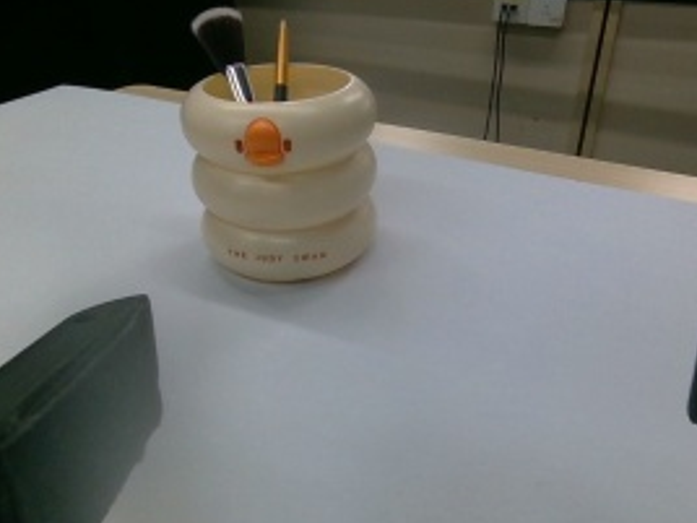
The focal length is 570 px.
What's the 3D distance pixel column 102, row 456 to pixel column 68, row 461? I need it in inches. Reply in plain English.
Roughly 0.3 in.
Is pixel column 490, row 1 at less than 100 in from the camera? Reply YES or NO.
YES
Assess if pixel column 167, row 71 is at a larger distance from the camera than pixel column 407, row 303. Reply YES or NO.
YES
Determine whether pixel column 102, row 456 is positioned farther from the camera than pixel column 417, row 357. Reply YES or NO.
NO
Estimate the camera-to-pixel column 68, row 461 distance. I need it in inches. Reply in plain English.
The camera is 2.7 in from pixel column 68, row 461.
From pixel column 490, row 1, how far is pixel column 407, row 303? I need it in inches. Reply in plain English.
I get 52.6 in.
